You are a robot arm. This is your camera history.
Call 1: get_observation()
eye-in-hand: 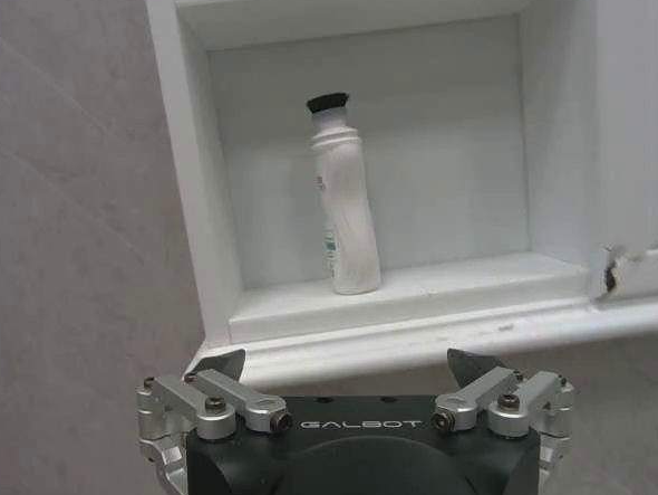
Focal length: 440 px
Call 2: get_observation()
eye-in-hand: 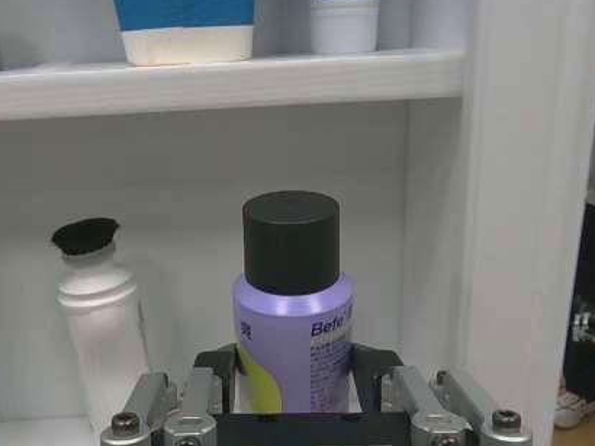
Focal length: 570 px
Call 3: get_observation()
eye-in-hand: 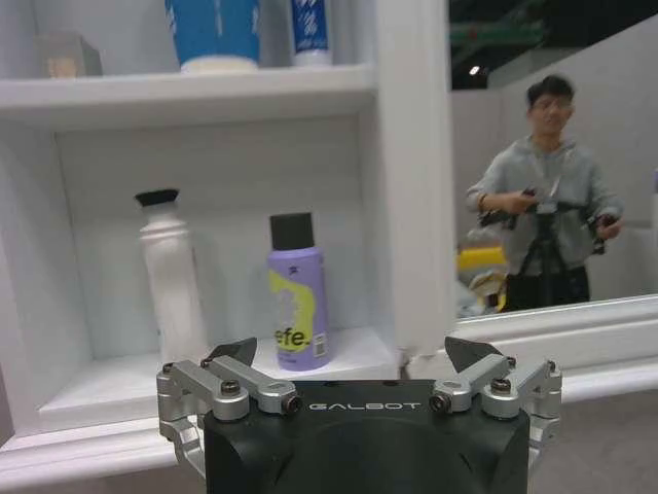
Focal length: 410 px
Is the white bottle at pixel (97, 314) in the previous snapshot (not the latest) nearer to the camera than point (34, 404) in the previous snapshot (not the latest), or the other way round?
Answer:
white bottle at pixel (97, 314) in the previous snapshot (not the latest)
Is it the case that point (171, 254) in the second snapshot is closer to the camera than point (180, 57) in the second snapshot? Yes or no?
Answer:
No
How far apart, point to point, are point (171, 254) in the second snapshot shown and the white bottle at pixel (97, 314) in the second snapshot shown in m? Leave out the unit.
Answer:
0.076
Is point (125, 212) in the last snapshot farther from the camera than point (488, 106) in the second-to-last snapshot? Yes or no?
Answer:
Yes
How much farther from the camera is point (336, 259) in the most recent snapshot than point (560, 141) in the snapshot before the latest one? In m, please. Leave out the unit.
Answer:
0.169
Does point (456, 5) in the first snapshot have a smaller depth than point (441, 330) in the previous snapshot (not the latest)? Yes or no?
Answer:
No
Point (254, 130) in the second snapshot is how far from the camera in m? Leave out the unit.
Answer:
0.324
